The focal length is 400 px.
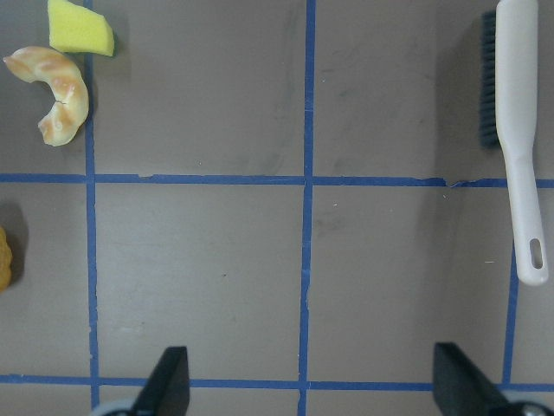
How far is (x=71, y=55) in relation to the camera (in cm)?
44.2

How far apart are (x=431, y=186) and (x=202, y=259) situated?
272 millimetres

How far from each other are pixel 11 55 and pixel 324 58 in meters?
0.325

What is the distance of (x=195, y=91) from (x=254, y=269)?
0.210 m

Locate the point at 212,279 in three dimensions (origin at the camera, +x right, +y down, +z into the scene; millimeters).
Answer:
(-80, 85, 460)

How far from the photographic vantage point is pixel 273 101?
1.447 ft

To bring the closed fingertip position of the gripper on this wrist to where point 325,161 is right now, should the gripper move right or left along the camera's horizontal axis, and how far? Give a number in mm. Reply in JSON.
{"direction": "right", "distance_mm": 37}

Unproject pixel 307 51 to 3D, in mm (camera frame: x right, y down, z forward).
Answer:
(28, -167, 436)

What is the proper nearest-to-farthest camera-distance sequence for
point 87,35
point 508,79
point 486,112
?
point 508,79, point 87,35, point 486,112

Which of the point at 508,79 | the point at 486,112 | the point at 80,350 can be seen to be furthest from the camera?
the point at 80,350

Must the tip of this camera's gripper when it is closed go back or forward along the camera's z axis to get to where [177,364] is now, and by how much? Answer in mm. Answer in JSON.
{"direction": "back", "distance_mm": 29}

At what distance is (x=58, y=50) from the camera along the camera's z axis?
0.424 m

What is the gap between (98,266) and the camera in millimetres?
460

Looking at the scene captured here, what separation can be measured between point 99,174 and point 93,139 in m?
0.040

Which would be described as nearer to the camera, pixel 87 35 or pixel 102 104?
pixel 87 35

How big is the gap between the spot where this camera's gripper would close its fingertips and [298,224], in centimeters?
29.6

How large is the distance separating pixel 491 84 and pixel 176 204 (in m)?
0.371

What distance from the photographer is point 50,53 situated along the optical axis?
0.418m

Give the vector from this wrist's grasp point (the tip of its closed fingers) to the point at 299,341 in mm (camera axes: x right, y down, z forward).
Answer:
(9, 98, 306)

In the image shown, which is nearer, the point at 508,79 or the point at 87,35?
the point at 508,79

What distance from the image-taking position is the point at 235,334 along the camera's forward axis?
466 mm

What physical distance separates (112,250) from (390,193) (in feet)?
1.057

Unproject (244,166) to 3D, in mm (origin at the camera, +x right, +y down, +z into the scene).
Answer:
(-42, -43, 448)

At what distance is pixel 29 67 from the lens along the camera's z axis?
0.411 meters

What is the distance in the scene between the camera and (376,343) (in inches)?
18.30

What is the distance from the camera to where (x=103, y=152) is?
449 millimetres
